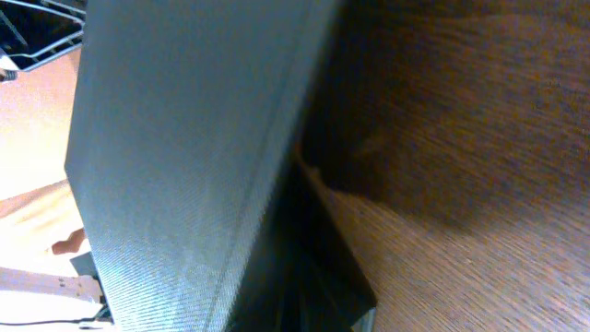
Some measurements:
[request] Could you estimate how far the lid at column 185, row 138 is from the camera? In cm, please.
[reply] 7.7 centimeters
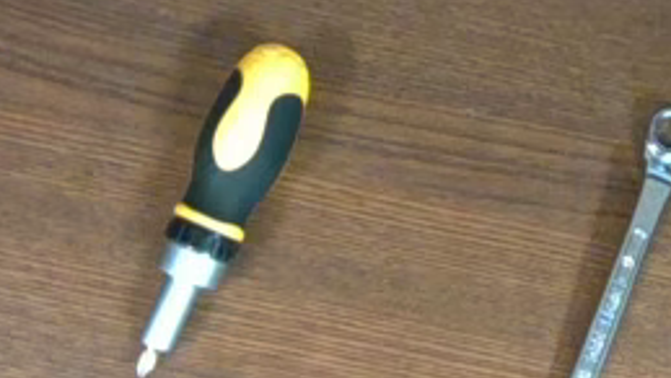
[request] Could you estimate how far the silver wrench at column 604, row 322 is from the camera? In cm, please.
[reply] 29.4 centimeters
